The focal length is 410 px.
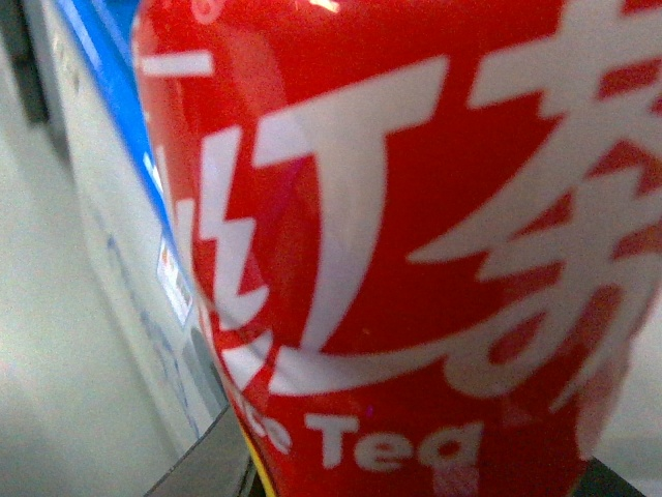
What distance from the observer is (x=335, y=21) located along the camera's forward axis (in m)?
0.054

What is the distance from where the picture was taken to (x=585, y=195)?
5.7cm

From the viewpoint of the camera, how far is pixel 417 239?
55 mm

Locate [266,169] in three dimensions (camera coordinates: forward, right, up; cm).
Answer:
(5.7, -0.9, 1.2)

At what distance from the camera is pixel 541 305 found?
6.2 cm

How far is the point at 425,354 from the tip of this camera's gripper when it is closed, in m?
0.039

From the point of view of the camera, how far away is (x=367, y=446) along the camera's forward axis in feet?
0.208

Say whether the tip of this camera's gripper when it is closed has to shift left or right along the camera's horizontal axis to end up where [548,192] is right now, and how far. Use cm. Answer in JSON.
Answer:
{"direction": "right", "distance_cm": 2.2}

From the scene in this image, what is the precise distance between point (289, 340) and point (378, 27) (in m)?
0.046

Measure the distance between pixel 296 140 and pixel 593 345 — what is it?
0.065 m

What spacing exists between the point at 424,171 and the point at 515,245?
17mm

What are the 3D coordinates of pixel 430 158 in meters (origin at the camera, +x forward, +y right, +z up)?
(0.053, 0.013, 0.012)

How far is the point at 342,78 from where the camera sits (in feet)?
0.173

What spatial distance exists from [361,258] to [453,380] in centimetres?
2.7

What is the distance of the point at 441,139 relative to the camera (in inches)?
2.05

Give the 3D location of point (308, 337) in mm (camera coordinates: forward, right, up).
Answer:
(64, -3, -13)

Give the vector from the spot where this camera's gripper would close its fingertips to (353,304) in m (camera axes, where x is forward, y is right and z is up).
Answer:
(-0.041, -0.005, 0.015)

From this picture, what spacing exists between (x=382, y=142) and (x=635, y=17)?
37mm

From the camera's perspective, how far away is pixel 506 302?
6.0 centimetres

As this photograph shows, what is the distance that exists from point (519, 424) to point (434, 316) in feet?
0.089

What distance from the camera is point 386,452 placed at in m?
0.063
